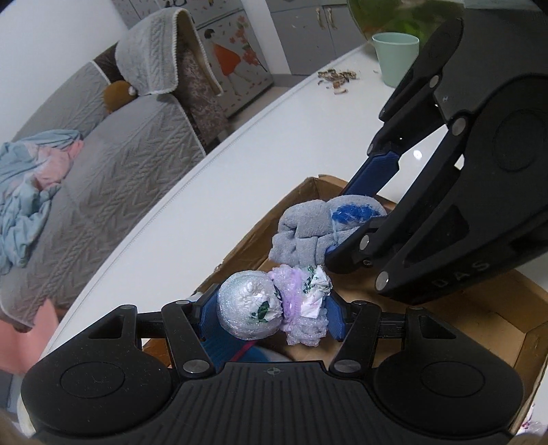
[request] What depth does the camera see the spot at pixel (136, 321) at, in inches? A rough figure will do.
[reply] 3 in.
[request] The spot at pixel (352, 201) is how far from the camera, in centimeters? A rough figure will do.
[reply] 13 cm.
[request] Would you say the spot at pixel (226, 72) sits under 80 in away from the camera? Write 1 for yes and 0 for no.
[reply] 1
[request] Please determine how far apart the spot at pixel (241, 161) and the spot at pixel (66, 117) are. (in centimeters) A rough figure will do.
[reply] 128 cm.
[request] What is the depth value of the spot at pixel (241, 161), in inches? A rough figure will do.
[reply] 12 in.
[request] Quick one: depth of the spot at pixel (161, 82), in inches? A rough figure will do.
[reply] 30 in.
